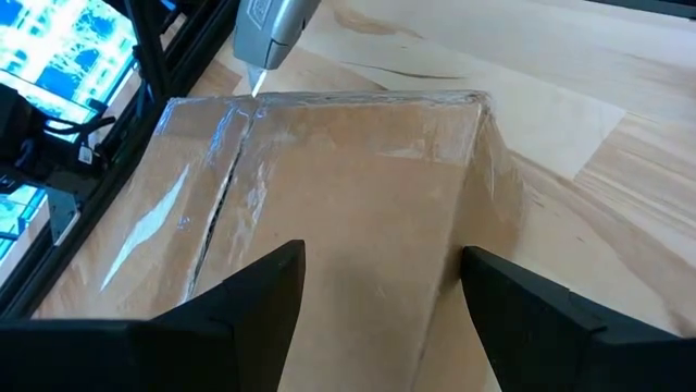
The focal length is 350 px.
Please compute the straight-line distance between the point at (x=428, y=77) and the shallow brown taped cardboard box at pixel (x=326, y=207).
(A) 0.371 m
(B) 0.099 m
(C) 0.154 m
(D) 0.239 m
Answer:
(C) 0.154 m
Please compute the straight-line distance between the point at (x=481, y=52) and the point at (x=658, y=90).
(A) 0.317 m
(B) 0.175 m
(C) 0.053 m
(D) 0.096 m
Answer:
(D) 0.096 m
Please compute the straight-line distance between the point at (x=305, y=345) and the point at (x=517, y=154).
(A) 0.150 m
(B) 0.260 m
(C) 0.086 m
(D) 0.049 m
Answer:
(A) 0.150 m
